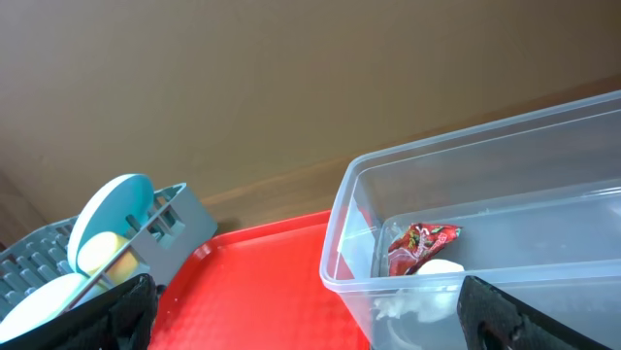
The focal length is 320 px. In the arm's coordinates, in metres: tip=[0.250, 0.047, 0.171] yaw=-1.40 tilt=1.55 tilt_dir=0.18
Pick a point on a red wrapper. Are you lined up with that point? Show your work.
Red wrapper: pixel (425, 238)
Spot straight below the gripper: below the image
Error right in the image ~ 0.062 m
Error up in the image ~ 0.202 m
Image right, in the arm's axes = (cos(yaw), sin(yaw)) = (cos(-1.40), sin(-1.40)) = (0.170, -0.985)
Image up, in the arm's axes = (-sin(yaw), cos(yaw)) = (0.985, 0.170)
Move = error right * image right + error up * image up = 0.062 * (0.170, -0.985) + 0.202 * (0.985, 0.170) = (0.210, -0.027) m
Target = tip + move = (0.250, 0.047) + (0.210, -0.027) = (0.460, 0.020) m
Distance to move = sqrt(0.210**2 + (-0.027)**2) = 0.212 m
Lined up (within 0.02 m)? 0.212 >= 0.02, so no
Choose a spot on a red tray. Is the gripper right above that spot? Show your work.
Red tray: pixel (246, 299)
Spot straight below the gripper: below the image
Error right in the image ~ -0.165 m
Error up in the image ~ 0.215 m
Image right, in the arm's axes = (cos(yaw), sin(yaw)) = (cos(-1.40), sin(-1.40)) = (0.170, -0.985)
Image up, in the arm's axes = (-sin(yaw), cos(yaw)) = (0.985, 0.170)
Move = error right * image right + error up * image up = -0.165 * (0.170, -0.985) + 0.215 * (0.985, 0.170) = (0.184, 0.199) m
Target = tip + move = (0.250, 0.047) + (0.184, 0.199) = (0.434, 0.246) m
Distance to move = sqrt(0.184**2 + 0.199**2) = 0.271 m
Lined up (within 0.02 m)? 0.271 >= 0.02, so no
